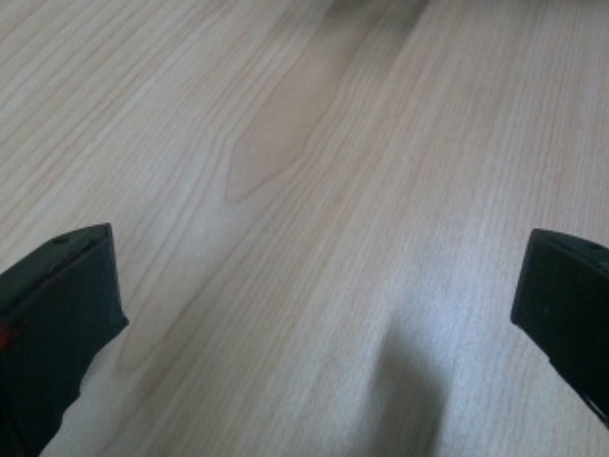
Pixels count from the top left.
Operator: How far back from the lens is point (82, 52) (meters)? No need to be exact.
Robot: approx. 0.16 m
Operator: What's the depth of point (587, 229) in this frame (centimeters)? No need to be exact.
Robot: approx. 14 cm
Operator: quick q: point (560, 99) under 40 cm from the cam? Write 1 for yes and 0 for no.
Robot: 1
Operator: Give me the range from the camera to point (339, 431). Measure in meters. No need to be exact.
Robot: approx. 0.10 m
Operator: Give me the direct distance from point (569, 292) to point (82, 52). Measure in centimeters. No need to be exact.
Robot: approx. 18 cm
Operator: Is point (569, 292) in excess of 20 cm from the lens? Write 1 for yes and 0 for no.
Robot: 0
